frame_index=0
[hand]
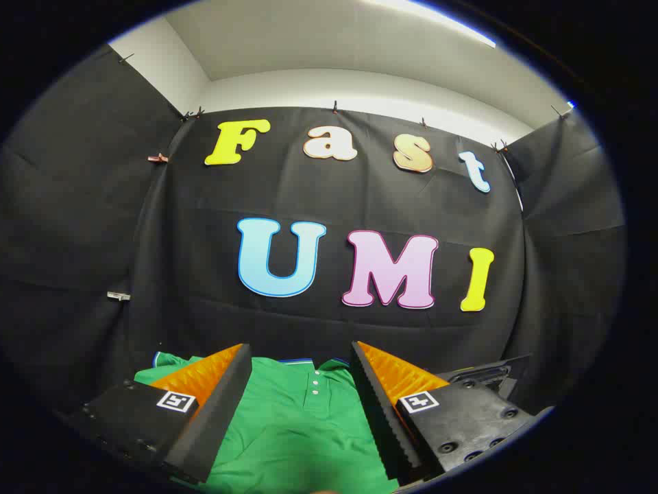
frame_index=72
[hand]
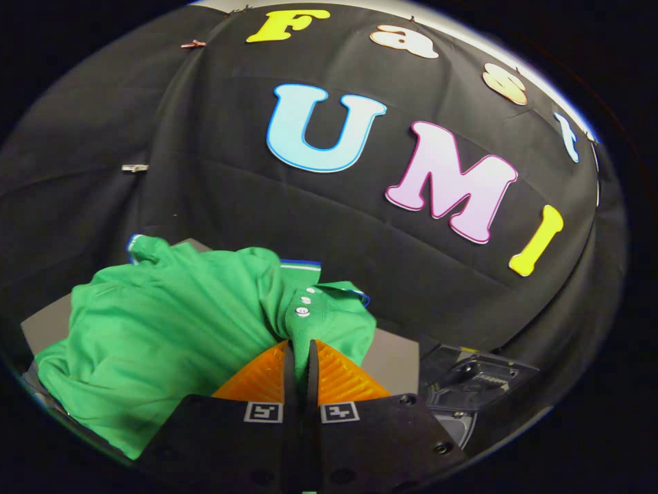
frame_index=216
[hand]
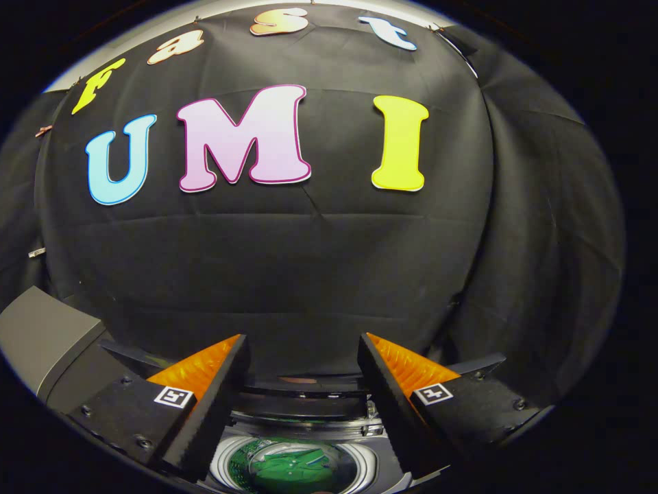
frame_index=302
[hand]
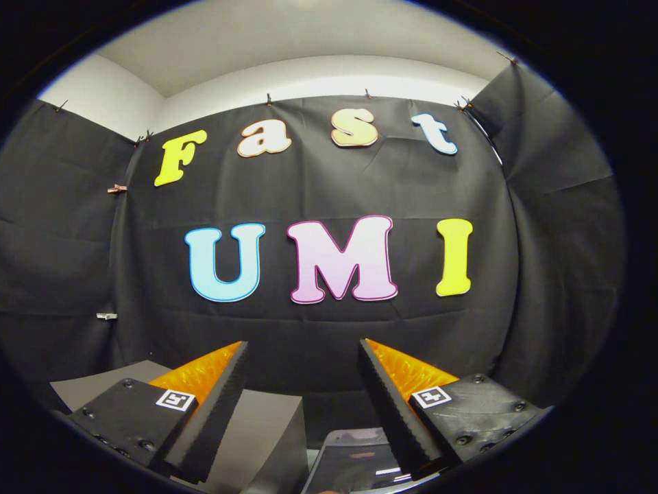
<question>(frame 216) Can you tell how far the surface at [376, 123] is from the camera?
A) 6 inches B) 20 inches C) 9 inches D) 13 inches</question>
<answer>B)</answer>
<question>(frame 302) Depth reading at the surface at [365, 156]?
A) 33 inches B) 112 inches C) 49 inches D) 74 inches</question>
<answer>A)</answer>
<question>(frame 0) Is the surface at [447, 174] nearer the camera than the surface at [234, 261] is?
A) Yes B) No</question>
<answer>B)</answer>
